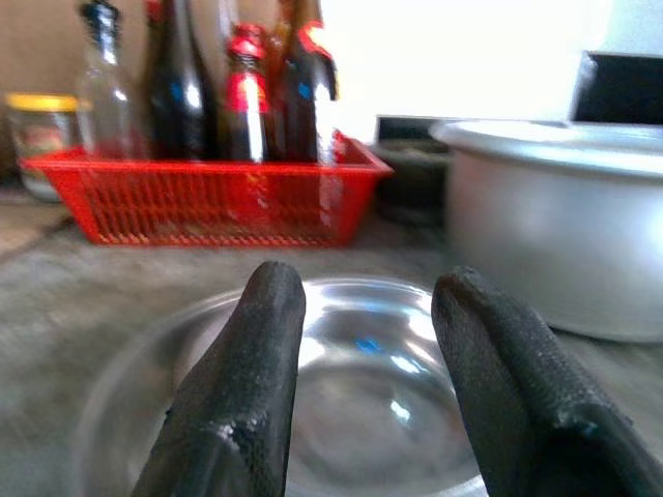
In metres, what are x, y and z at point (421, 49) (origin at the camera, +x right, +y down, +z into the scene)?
(0.122, -0.268, 0.576)

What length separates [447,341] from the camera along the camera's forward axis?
9.6 centimetres

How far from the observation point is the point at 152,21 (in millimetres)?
418

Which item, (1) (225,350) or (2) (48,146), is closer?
(1) (225,350)

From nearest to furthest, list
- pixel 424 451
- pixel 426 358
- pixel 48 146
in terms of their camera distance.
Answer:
pixel 424 451, pixel 426 358, pixel 48 146

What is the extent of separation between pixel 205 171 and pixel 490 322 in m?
0.33

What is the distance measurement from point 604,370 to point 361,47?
0.48 meters

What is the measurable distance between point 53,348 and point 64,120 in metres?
0.35

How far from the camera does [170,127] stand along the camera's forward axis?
1.325ft

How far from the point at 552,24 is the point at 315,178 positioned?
0.45 metres

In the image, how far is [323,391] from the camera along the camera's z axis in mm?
217

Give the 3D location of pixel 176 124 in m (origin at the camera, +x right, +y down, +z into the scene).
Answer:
(-0.150, -0.114, 0.403)

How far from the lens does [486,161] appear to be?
0.28 metres

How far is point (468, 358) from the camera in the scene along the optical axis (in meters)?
0.08

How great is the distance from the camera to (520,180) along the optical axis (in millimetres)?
259

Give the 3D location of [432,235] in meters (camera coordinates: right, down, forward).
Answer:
(0.110, -0.009, 0.461)

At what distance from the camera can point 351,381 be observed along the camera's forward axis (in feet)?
0.74

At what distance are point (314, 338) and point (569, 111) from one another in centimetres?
58.3

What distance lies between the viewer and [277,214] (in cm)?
40.0

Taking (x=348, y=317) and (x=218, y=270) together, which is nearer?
(x=348, y=317)

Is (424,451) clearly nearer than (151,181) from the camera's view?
Yes

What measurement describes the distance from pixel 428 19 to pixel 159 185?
1.395ft

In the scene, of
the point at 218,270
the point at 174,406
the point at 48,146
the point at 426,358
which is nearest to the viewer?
the point at 174,406
